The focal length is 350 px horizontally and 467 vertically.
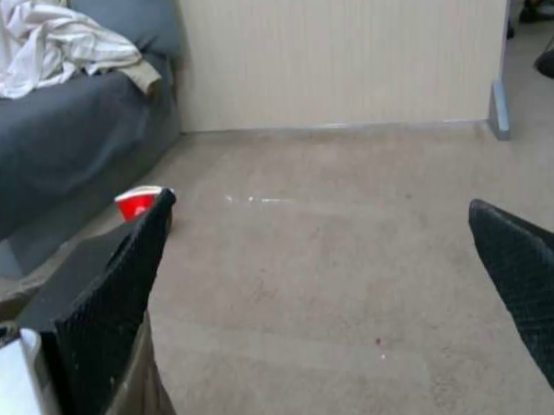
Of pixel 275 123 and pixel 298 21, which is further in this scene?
pixel 275 123

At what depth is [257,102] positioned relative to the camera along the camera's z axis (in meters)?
1.39

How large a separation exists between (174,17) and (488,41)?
1.10 meters

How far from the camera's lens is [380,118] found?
4.229 feet

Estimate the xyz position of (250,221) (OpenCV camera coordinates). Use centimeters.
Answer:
(-7.0, 3.0, 95.0)

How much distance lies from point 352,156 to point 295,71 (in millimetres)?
349

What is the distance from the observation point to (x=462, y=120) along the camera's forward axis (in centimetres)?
121.7

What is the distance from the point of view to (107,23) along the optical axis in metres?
1.24

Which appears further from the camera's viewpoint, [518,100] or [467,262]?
[518,100]

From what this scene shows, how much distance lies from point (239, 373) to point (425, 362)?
0.31 meters

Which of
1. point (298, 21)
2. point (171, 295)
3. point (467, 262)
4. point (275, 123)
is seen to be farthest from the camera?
point (275, 123)

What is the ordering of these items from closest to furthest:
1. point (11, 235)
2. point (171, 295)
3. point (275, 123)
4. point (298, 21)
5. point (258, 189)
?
point (171, 295), point (11, 235), point (258, 189), point (298, 21), point (275, 123)

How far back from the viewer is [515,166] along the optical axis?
0.95 metres

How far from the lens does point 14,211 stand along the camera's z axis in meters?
0.85

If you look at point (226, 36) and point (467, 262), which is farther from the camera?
point (226, 36)

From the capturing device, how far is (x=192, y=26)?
4.397ft

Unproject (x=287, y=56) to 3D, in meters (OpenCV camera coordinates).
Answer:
(0.042, -0.418, 1.291)

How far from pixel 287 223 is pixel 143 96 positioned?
63.4cm

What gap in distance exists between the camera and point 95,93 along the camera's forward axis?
1.05m

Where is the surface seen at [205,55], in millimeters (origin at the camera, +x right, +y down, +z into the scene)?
(-274, -441, 1370)

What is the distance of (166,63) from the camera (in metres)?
1.33

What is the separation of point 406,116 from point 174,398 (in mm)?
1061

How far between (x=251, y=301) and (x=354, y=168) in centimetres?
52.7
